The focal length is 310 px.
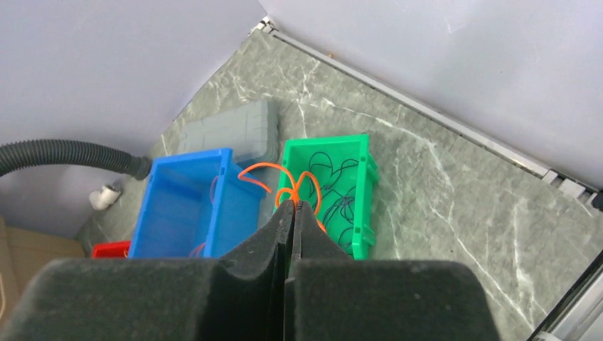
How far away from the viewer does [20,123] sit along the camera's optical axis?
0.53 metres

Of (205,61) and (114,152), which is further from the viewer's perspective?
(205,61)

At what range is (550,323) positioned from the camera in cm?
31.8

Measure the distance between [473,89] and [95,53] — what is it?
2.006 ft

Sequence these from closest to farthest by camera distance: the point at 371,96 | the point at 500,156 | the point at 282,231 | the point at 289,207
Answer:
the point at 282,231 < the point at 289,207 < the point at 500,156 < the point at 371,96

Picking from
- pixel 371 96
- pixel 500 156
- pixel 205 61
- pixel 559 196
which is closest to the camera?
pixel 559 196

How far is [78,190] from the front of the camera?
0.65 metres

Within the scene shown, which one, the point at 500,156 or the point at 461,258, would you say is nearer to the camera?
the point at 461,258

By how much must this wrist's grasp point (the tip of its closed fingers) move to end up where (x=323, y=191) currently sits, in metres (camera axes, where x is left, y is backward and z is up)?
(-0.030, -0.325, -0.016)

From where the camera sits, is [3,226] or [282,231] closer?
[282,231]

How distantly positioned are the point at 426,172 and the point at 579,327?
22.2 cm

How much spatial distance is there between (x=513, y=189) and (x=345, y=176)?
0.709 ft

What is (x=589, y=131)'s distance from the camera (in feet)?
1.02

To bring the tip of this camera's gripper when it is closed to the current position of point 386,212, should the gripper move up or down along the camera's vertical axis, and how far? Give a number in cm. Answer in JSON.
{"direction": "down", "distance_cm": 4.2}

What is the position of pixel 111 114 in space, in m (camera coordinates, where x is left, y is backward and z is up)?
(0.392, -0.615, 0.111)

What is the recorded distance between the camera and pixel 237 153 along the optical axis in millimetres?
516

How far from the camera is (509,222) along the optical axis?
36.4 centimetres

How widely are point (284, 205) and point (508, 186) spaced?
1.164 feet

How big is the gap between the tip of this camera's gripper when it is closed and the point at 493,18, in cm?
27.0

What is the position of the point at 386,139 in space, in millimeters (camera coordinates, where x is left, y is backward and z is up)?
(-120, -468, 45)

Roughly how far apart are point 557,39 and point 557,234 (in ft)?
0.70

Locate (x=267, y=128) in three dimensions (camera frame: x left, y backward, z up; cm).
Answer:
(6.6, -51.6, 6.8)

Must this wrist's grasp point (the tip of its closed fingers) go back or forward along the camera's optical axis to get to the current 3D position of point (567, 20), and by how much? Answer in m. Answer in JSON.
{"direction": "forward", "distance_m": 0.085}

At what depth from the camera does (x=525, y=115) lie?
0.36 meters

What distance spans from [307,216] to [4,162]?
614mm

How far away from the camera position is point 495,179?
38.7cm

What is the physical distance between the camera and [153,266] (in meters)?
0.03
